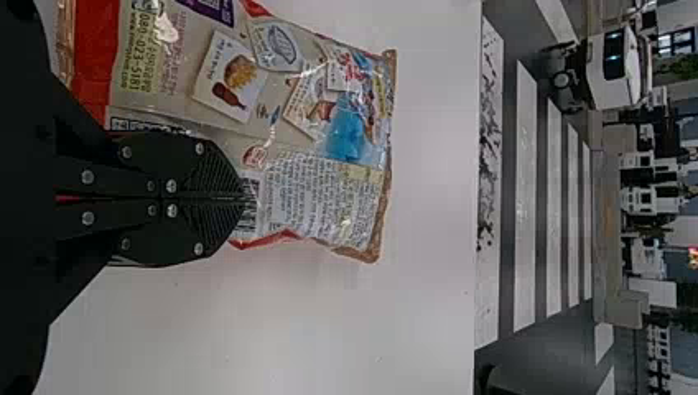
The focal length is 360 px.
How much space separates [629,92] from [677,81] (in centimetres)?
1058.4

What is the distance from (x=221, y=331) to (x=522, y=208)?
3125mm

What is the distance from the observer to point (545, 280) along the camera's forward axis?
344.1 cm

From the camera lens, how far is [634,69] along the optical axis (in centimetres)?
357.7

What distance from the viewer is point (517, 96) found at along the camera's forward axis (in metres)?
2.964

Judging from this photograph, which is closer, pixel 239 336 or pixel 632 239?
pixel 239 336

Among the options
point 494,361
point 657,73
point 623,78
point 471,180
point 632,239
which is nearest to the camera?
point 471,180

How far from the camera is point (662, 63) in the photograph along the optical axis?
10.828 metres

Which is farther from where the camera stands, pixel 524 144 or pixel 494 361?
pixel 524 144

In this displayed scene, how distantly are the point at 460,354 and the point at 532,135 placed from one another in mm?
3234

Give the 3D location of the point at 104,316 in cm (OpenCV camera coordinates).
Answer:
(-13.5, 6.5, 19.2)

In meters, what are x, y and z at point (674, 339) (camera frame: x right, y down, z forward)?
(8.950, 4.039, 9.955)

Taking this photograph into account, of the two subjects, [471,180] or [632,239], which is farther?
[632,239]

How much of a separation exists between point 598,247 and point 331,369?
6.483 meters

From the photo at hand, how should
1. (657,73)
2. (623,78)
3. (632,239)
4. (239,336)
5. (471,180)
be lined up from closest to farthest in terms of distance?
1. (239,336)
2. (471,180)
3. (623,78)
4. (632,239)
5. (657,73)

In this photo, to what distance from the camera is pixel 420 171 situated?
0.414 m

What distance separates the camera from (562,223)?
13.084ft

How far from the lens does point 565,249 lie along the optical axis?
4040 mm

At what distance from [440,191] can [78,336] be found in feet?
1.218

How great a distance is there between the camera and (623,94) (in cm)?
367.7

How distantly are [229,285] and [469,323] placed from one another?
37.6cm

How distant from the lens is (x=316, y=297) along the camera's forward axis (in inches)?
11.51

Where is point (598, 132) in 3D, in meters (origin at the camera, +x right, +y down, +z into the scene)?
(3.740, -0.975, 5.440)
